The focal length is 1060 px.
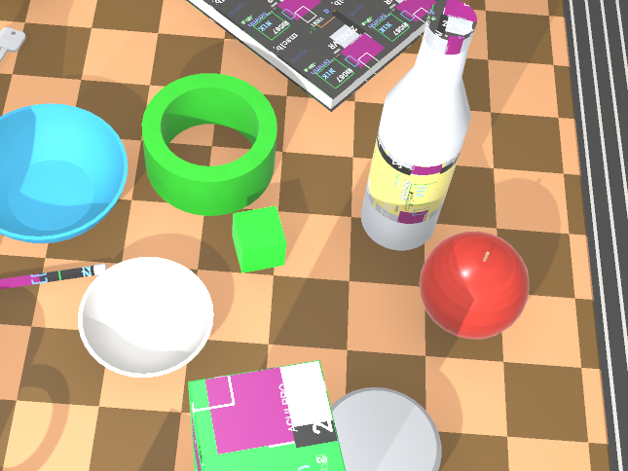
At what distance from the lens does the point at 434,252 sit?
0.768 meters

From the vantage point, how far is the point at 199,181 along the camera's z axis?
2.600ft

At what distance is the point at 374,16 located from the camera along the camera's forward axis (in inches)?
36.65

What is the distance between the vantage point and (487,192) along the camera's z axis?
86.5cm

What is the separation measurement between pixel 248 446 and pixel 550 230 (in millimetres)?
398

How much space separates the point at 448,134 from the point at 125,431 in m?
0.303

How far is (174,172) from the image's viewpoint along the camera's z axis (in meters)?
0.795

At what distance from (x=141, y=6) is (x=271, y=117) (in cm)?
19.9

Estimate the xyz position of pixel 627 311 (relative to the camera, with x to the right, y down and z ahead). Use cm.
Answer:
(48.0, 11.7, 163.2)

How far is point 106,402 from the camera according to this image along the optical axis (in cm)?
74.7

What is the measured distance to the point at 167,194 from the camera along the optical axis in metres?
0.825

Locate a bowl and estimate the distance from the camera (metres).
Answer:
(145, 317), 0.779 metres

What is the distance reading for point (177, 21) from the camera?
3.066ft

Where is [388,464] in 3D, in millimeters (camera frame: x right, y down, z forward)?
(50, 152, 703)

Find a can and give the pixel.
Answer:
[386,452]

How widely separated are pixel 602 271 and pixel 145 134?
104.1 centimetres
